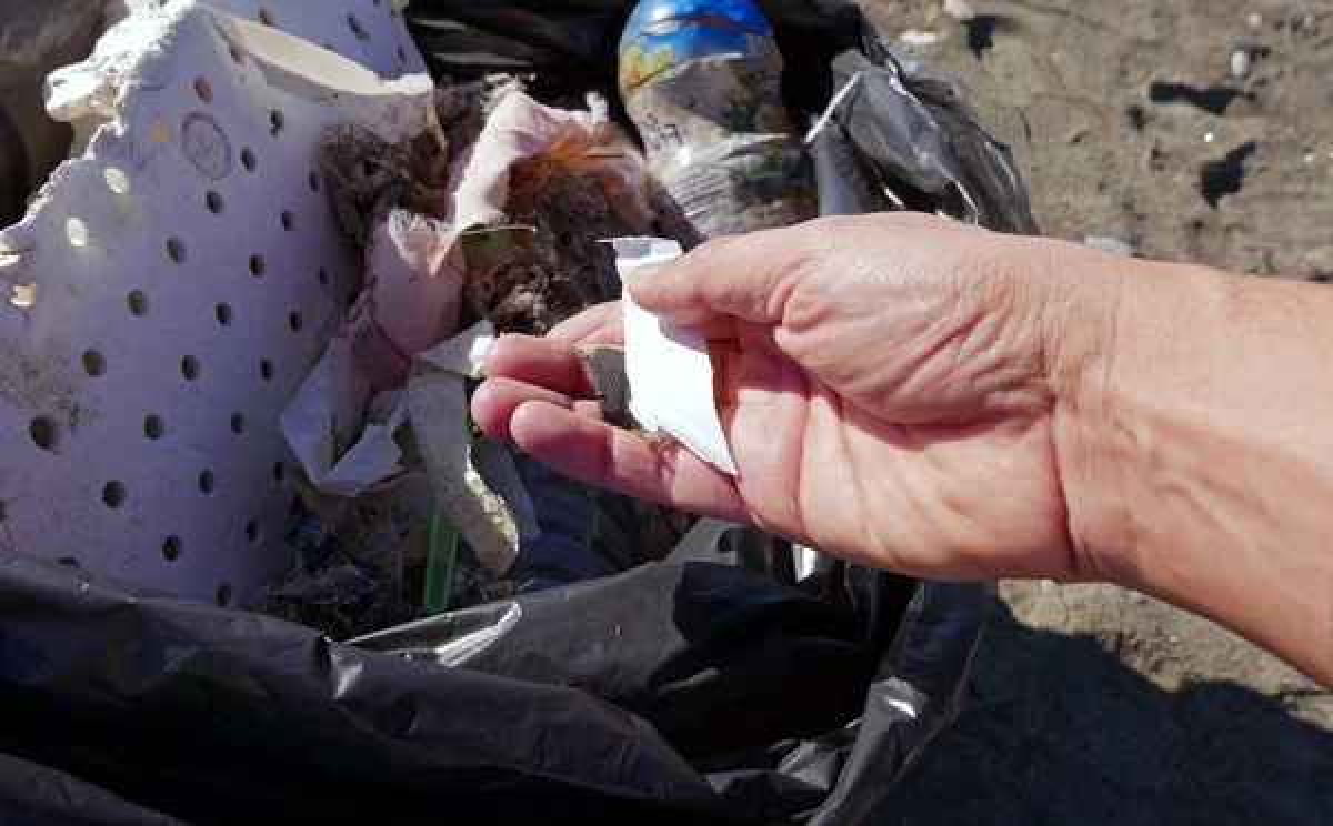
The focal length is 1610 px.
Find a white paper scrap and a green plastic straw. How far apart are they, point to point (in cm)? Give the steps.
White paper scrap: at (669, 365), depth ≈ 46.8 cm
Green plastic straw: at (441, 565), depth ≈ 50.4 cm
Gap across the image ≈ 9.4 cm
Depth gap = 50.4 - 46.8 = 3.6 cm
Distance = sqrt(gap across the image^2 + depth gap^2) = sqrt(9.4^2 + 3.6^2) = 10.1 cm
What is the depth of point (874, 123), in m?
0.577
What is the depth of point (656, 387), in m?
0.468
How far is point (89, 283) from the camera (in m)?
0.458
